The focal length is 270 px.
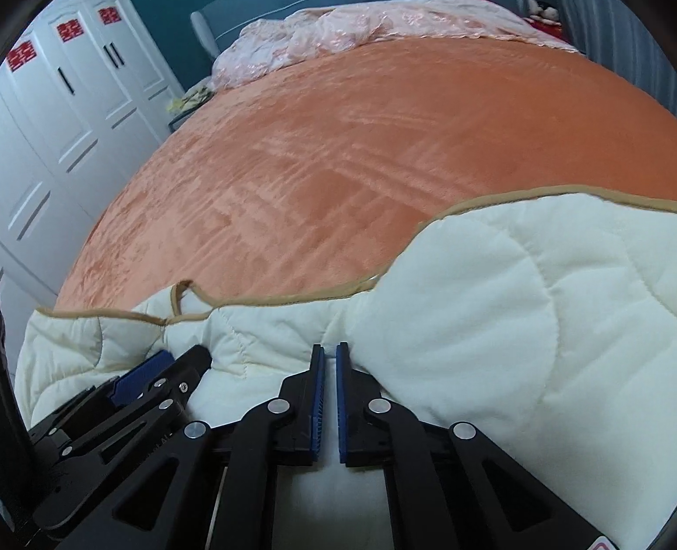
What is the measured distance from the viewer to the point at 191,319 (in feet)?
0.502

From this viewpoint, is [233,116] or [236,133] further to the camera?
[233,116]

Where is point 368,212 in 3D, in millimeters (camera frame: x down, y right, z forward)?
(-40, 19, 170)

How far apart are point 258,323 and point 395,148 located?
177mm

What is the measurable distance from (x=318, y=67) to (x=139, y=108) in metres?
1.294

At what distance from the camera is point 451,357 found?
0.085 metres

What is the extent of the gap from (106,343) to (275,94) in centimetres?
58.7

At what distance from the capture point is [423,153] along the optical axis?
0.194 m

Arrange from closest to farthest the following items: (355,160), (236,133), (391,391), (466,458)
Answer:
1. (466,458)
2. (391,391)
3. (355,160)
4. (236,133)

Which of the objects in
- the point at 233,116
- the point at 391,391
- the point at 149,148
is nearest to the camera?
the point at 391,391

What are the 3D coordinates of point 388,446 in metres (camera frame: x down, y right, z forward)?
(0.045, 0.013, 0.060)

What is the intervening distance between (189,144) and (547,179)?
62.6 cm

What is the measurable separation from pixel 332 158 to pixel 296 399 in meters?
0.205

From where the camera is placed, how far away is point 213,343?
0.456ft

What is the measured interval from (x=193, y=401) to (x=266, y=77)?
106.6cm

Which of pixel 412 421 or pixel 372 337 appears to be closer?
pixel 412 421

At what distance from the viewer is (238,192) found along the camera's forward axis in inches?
9.72

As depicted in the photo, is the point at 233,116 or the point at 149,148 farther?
the point at 149,148

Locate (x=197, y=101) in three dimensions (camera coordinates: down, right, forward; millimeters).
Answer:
(-1039, -825, 1200)

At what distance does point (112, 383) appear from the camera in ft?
0.342

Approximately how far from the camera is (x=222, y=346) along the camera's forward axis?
0.134m

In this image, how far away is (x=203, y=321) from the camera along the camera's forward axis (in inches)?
5.76

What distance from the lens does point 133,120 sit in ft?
3.390
